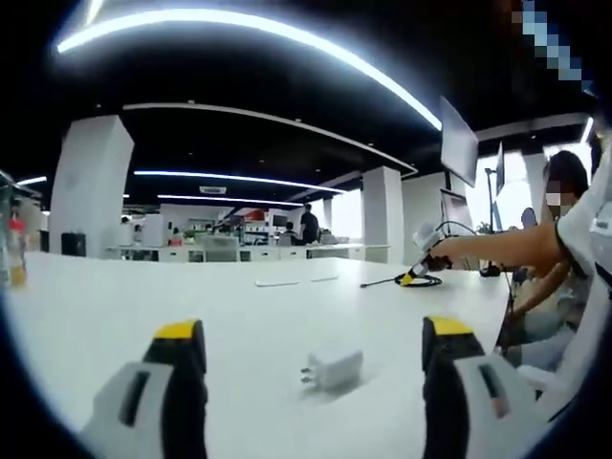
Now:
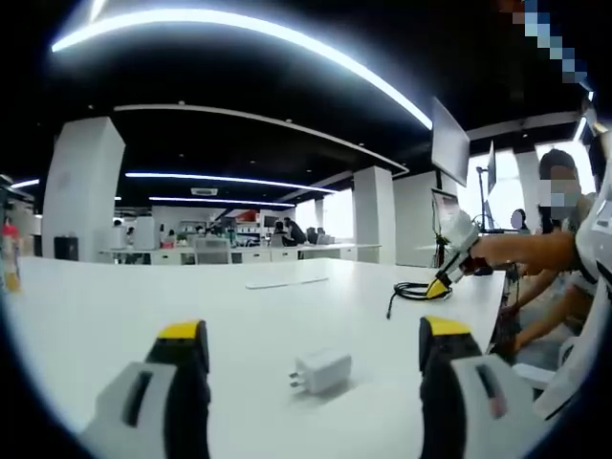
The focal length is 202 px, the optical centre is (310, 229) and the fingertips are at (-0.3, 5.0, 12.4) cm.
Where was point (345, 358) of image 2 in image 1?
[357, 353]
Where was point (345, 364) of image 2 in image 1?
[357, 360]
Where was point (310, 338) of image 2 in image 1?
[320, 334]
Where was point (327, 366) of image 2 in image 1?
[339, 362]
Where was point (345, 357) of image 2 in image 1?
[356, 353]
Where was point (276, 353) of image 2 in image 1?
[285, 349]
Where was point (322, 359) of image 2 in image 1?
[334, 354]
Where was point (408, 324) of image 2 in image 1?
[415, 323]
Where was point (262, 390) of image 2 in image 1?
[272, 386]
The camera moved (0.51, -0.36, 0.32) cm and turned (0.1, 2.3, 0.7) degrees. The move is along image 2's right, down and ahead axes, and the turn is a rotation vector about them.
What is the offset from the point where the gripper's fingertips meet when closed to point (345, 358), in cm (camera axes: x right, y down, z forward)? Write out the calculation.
Match in image 1: (357, 353)
Lens distortion: too large to triangulate
Depth ≈ 16.4 cm
Right of the camera ≈ 3.4 cm
Down from the camera ≈ 12.5 cm
Offset = (right, down, depth) - fingertips = (3.4, 12.5, 16.4) - (-0.3, 5.0, 12.4) = (3.7, 7.5, 4.0) cm
Between the fingers? no
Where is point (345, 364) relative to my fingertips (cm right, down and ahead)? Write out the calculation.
Match in image 1: (357, 360)
Lens distortion: too large to triangulate
Depth ≈ 16.3 cm
Right of the camera ≈ 3.5 cm
Down from the camera ≈ 13.3 cm
Offset = (right, down, depth) - fingertips = (3.5, 13.3, 16.3) - (-0.3, 5.0, 12.4) = (3.8, 8.3, 3.9) cm
Between the fingers? no
